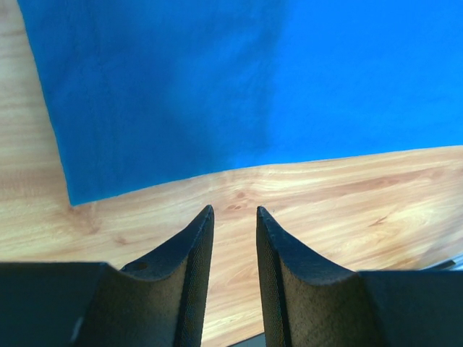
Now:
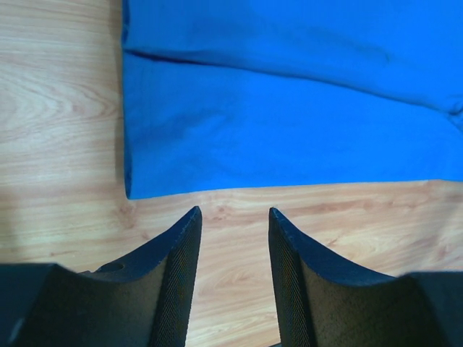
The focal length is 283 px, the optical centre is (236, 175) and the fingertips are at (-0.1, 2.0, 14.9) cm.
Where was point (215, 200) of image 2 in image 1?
[231, 183]
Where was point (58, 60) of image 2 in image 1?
out of view
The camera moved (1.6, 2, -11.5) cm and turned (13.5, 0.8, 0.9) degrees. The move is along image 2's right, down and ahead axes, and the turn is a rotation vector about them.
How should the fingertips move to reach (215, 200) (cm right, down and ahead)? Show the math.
Match in image 1: (231, 183)
Lens distortion: small
Without the rotation = (231, 183) rotated by (-13.5, -0.8, -0.9) degrees = (227, 252)
Shift in y = 252 - 200 = 52 px
Pixels from centre = 252 - 175 = 77 px
Depth = (focal length * move down - pixels from centre * move ahead) / shift = (283 * 2 - 77 * (-11.5)) / 52 = (566 - (-885.5)) / 52 = 1451.5 / 52 = 27.9 cm
Right of the camera = (x - centre x) * depth / focal length = (215 - 236) * 27.9 / 283 = -2.1 cm
Down from the camera = (y - centre y) * depth / focal length = (200 - 175) * 27.9 / 283 = 2.5 cm
Offset = (right, down, depth) - fingertips = (-2.1, 2.5, 27.9) - (-0.1, 2.0, 14.9) = (-2.0, 0.5, 13.0) cm
Would closing now pinch that exact spot? no
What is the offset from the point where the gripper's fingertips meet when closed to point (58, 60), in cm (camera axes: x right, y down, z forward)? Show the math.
Match in image 1: out of view, so can't triangulate
Estimated depth: about 18.1 cm
Right of the camera: about -11.6 cm
Down from the camera: about -7.5 cm
Offset = (right, down, depth) - fingertips = (-11.6, -7.5, 18.1) - (-0.1, 2.0, 14.9) = (-11.5, -9.5, 3.2) cm
Would closing now pinch that exact spot? no
